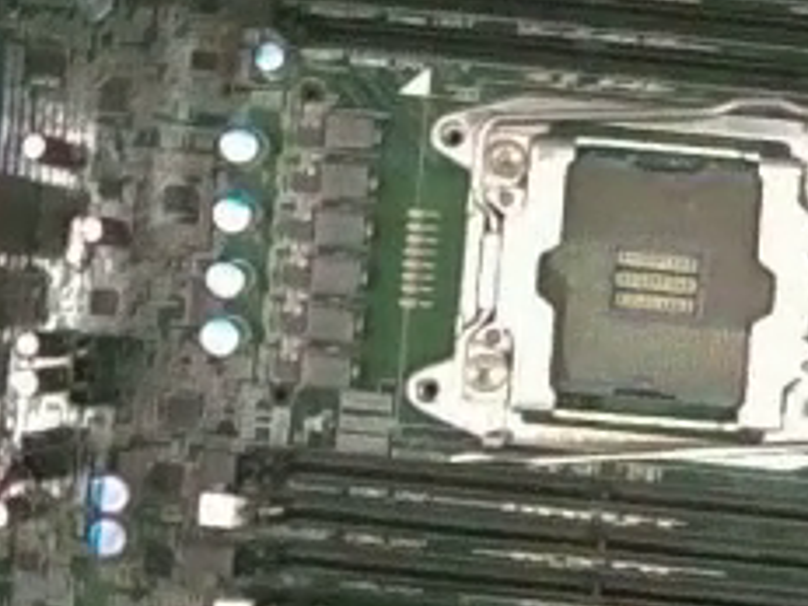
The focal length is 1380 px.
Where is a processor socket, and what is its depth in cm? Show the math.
Pixel: (655, 260)
Opposite edges: (650, 457), (661, 110)
Size in pixels = √((661 − 650)² + (457 − 110)²) = 347 px
Real size ≈ 7.5 cm
Depth = focal length × real size / size in pixels = 1380 × 7.5 / 347 = 29.8 cm
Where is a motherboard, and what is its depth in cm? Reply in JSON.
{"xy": [526, 383], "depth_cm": 29.4}
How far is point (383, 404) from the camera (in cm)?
30.3
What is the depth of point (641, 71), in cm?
30.1
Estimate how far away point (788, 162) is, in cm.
29.8
